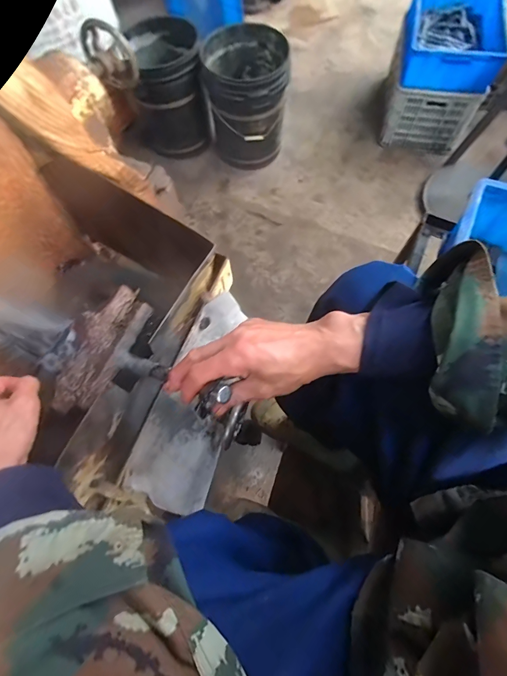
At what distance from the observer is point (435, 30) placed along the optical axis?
156.0 centimetres

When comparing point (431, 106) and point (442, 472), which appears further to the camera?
point (431, 106)

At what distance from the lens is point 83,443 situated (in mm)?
387

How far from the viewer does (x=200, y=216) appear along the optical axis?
1.593 metres

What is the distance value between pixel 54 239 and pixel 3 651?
57.8 centimetres

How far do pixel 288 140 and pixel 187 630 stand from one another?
1.956 meters

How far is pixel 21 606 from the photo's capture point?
213 millimetres

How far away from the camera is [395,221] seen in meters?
1.567

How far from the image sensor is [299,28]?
6.825ft

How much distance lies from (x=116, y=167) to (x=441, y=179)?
60.10 inches

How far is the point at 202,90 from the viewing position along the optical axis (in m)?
1.556

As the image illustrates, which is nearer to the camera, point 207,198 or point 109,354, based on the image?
point 109,354

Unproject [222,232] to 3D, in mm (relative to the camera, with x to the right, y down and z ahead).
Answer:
(-142, -486, 1537)

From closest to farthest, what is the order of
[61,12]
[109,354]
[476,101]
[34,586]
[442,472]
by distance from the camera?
[34,586] < [442,472] < [109,354] < [61,12] < [476,101]

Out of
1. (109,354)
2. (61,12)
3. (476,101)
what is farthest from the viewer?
(476,101)

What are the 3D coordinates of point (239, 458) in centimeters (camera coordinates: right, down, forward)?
(-5.0, 43.4, 120.8)

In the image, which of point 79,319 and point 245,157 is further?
point 245,157

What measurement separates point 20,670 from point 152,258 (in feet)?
1.657

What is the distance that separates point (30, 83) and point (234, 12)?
197.2 cm

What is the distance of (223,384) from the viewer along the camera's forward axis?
1.051 ft

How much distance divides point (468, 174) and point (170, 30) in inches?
56.86

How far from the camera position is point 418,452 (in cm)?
33.1

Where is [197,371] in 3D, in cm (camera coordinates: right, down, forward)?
(-5.2, 3.0, 30.8)
